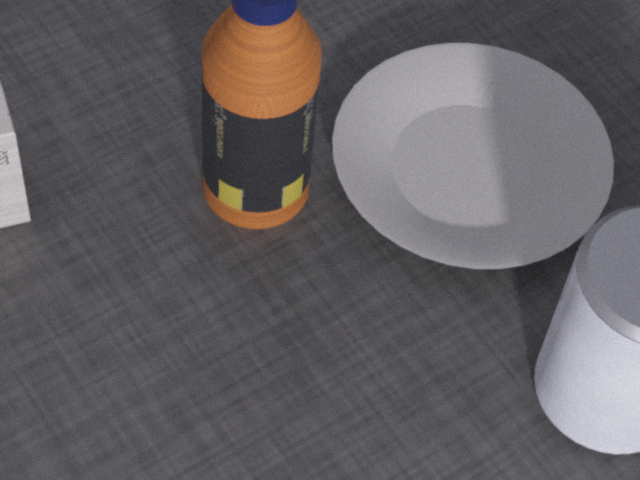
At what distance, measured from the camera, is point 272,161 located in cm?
72.8

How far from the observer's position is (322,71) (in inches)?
32.96

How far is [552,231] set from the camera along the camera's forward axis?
76.9 cm

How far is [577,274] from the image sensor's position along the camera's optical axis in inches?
25.41

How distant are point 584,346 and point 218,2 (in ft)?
1.069

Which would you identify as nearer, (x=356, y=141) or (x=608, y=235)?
(x=608, y=235)

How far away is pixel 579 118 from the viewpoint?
81.0 cm

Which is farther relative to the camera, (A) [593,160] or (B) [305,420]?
(A) [593,160]

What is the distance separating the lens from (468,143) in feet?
2.657

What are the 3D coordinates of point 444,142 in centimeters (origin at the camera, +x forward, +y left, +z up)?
(80.9, -6.7, 5.3)

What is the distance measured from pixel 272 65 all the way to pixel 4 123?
5.29 inches

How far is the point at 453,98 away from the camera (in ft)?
2.705

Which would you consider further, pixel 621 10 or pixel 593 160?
pixel 621 10

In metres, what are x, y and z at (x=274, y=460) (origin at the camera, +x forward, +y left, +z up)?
(0.703, 0.021, -0.104)

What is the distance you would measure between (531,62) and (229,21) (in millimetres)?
217

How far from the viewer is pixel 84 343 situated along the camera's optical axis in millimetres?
731

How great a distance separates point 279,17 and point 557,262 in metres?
0.212
